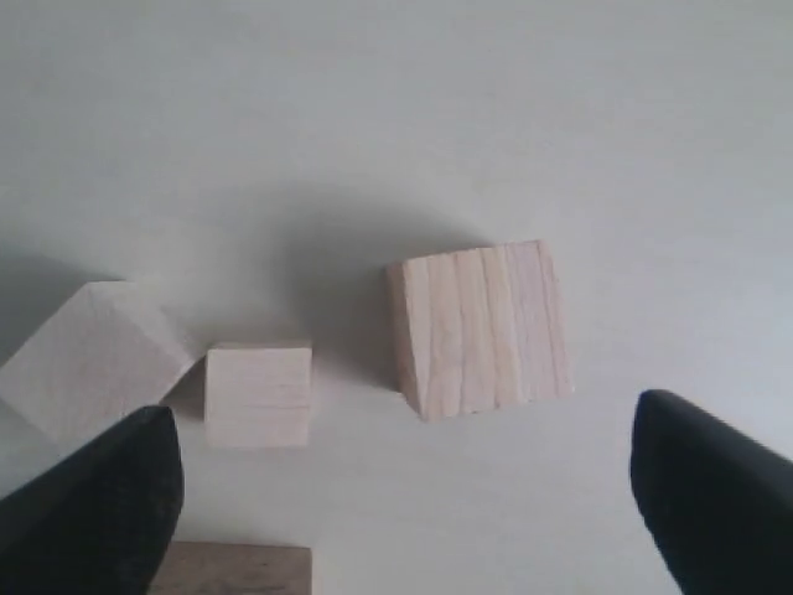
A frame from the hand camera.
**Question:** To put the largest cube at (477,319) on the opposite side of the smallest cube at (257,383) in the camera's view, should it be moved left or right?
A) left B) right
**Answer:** A)

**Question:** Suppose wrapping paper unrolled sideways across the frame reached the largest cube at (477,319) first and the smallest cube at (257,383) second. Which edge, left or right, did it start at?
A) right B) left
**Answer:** A)

